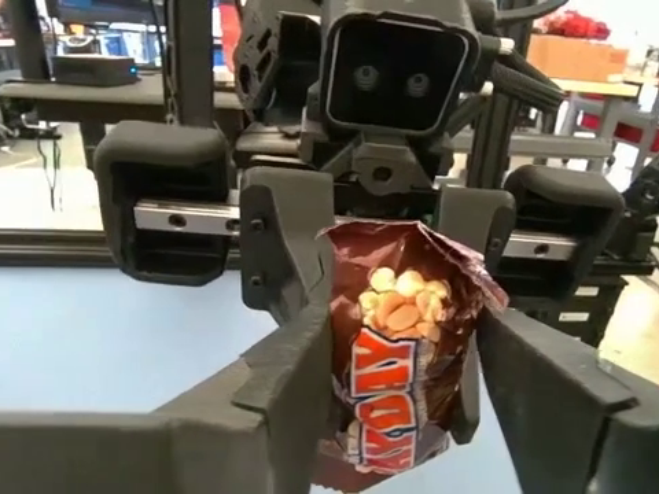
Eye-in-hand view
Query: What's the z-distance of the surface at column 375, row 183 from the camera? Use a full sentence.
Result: Measured from the camera, the surface at column 375, row 183 is 0.160 m away.
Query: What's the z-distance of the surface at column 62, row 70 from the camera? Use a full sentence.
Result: Measured from the camera, the surface at column 62, row 70 is 0.923 m away.
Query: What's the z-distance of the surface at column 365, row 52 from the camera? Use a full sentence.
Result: Measured from the camera, the surface at column 365, row 52 is 0.142 m away.
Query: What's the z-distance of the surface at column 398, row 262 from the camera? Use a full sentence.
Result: Measured from the camera, the surface at column 398, row 262 is 0.098 m away.
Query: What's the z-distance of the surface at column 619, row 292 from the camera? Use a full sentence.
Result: Measured from the camera, the surface at column 619, row 292 is 0.602 m away.
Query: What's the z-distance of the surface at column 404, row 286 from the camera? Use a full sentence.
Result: Measured from the camera, the surface at column 404, row 286 is 0.096 m away.
